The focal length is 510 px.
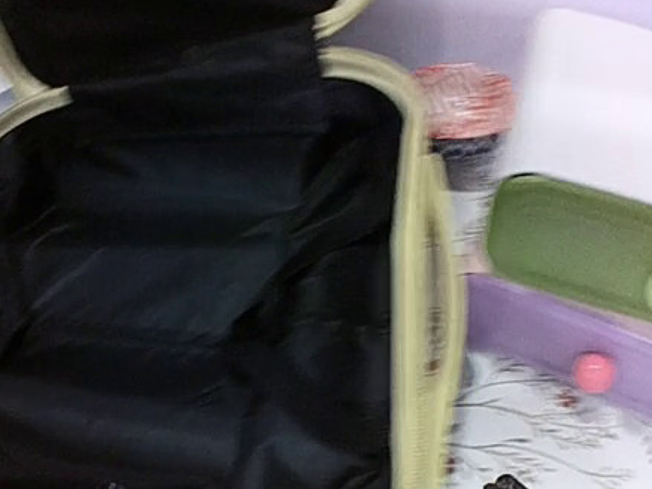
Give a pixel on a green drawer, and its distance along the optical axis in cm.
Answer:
(625, 261), 20.7 cm

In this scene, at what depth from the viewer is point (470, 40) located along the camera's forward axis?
0.464 m

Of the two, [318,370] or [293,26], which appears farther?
[293,26]

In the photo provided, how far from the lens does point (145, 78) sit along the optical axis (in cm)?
40.3

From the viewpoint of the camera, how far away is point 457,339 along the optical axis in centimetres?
24.9

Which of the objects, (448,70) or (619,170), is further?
(448,70)

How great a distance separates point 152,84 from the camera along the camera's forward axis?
39.9cm

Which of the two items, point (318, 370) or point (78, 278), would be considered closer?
point (318, 370)

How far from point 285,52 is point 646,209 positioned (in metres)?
0.277

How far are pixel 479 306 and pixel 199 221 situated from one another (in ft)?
0.788

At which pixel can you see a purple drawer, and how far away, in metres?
(596, 360), 0.256 metres

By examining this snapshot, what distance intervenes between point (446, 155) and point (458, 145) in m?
0.014

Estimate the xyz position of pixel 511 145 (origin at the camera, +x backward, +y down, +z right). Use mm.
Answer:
(-228, -47, 88)

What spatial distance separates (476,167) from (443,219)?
165mm

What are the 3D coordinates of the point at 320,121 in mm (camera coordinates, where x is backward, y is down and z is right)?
(-385, -95, -4)

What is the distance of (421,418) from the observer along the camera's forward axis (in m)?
0.200

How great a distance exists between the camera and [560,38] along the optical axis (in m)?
0.286

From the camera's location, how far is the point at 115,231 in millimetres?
424

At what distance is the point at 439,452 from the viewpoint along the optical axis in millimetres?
211
